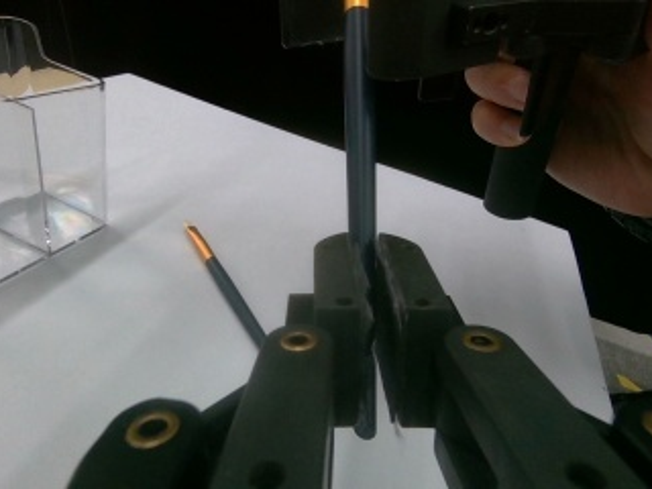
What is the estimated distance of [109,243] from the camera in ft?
0.821

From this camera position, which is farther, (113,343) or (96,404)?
(113,343)

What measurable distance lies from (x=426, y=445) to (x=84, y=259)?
0.638 ft

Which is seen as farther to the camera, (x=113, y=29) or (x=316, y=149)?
(x=113, y=29)

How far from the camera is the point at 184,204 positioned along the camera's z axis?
302mm

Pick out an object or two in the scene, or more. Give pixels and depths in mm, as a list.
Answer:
- dark pencil (359, 153): 100 mm

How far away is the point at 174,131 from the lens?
0.395 metres

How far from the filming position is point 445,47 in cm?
10.3

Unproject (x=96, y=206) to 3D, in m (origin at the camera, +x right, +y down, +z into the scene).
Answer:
(-0.129, -0.021, 0.247)

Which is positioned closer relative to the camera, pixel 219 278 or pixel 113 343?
pixel 113 343

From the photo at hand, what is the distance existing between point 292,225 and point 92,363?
160mm

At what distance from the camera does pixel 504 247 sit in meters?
0.358

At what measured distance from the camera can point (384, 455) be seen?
0.181 m

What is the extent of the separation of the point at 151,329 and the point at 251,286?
6.0cm

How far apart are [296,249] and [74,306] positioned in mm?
132

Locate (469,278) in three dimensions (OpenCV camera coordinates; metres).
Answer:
(0.100, 0.023, 0.307)

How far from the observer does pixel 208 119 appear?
43.7 cm

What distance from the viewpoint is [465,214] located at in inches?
15.41
